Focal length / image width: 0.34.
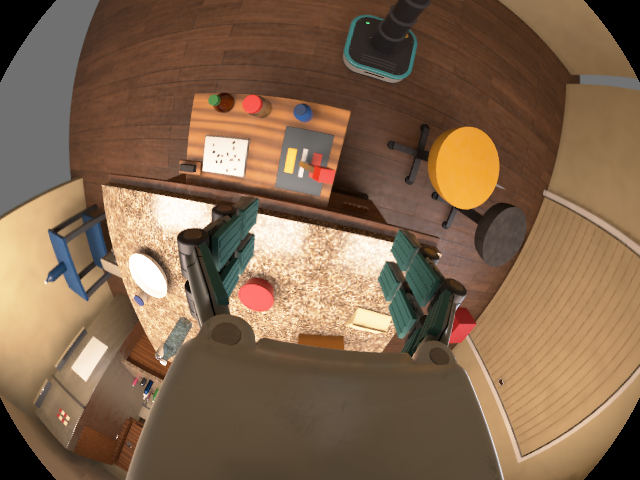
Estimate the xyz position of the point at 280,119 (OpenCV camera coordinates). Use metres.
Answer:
(-0.137, -0.417, 0.655)

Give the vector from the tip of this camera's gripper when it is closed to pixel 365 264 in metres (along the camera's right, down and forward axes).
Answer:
(0.166, 0.085, 0.634)

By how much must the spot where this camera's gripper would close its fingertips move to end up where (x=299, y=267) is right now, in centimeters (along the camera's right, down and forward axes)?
(-7.9, 9.6, 64.5)

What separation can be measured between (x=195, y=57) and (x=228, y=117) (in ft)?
4.328

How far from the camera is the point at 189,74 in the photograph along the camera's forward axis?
115.5 cm

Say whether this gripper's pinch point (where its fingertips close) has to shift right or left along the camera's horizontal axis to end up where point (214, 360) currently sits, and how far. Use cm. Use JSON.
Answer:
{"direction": "left", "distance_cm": 2.6}

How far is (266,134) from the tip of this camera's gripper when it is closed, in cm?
67.9

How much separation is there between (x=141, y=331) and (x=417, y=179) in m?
3.831

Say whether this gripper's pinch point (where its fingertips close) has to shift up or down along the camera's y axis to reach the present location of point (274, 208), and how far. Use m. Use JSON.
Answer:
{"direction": "up", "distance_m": 0.118}

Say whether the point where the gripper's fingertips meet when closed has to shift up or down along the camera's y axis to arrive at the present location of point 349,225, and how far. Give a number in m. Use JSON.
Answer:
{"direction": "up", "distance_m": 0.059}

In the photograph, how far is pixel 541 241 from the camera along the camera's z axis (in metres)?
1.486

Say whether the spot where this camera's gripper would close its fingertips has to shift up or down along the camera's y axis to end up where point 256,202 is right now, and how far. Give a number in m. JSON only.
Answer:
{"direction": "up", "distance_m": 0.031}

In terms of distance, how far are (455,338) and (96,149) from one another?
482.6cm

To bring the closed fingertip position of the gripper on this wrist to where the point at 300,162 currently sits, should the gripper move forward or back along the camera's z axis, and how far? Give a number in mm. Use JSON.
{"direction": "forward", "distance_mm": 536}

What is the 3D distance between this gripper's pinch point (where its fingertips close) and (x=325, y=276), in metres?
0.675

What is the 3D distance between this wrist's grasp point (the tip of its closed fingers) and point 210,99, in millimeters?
694

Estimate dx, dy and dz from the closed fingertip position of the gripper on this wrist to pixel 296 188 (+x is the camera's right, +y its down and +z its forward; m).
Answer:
(-0.088, -0.193, 0.615)

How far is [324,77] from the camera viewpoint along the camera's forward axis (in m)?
1.228

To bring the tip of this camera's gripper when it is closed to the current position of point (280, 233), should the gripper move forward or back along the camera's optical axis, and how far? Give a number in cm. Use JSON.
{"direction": "forward", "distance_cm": 58.3}

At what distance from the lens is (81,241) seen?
1642 mm
